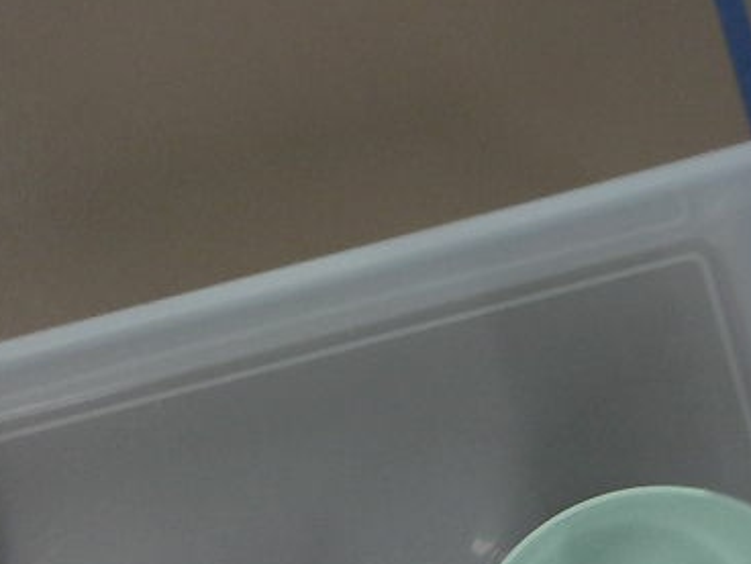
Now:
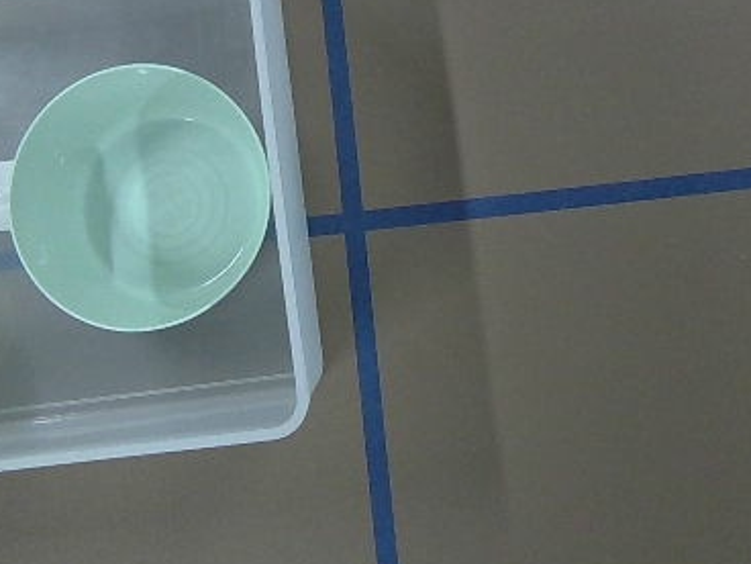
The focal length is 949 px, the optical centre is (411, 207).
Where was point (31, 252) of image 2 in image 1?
out of view
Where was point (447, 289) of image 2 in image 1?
out of view
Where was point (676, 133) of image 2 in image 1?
out of view
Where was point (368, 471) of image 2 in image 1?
out of view
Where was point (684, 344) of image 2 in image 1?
out of view
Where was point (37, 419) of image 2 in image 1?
out of view
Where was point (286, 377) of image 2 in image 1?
out of view
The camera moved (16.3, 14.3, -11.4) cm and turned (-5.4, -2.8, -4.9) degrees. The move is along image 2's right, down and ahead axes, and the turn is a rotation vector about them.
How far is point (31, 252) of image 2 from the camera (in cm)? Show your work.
Match in image 1: out of view, so can't triangulate
Depth ≈ 44.0 cm
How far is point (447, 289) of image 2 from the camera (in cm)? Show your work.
Match in image 1: out of view, so can't triangulate
Depth ≈ 45.9 cm
